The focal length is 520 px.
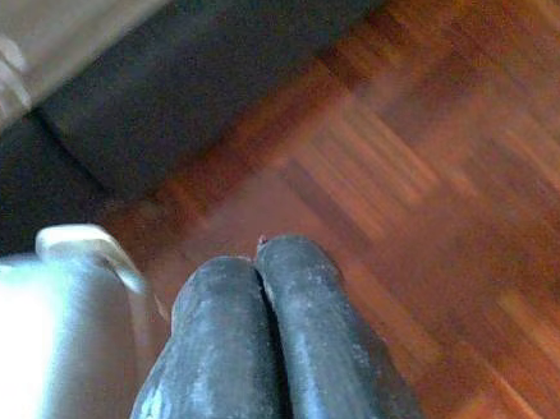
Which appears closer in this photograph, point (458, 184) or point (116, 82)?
point (116, 82)

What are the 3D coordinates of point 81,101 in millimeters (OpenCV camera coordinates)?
(-154, -83, 388)

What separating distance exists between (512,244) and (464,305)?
3.74 inches

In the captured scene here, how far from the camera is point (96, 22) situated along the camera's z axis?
0.34m

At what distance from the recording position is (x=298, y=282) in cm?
7.3

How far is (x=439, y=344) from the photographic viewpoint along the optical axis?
591 mm

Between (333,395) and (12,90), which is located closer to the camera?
(333,395)

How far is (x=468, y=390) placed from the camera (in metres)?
0.58

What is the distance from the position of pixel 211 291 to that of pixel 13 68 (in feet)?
1.00

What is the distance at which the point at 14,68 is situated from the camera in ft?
1.03

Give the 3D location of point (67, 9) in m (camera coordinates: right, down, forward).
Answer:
(-0.130, -0.122, 0.308)

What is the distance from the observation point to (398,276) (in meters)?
0.61

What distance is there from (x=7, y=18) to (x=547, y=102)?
61.9 cm

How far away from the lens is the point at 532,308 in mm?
604

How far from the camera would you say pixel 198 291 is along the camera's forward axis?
0.07m

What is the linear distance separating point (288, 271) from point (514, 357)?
59.9 centimetres

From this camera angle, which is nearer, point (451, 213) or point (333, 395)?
point (333, 395)
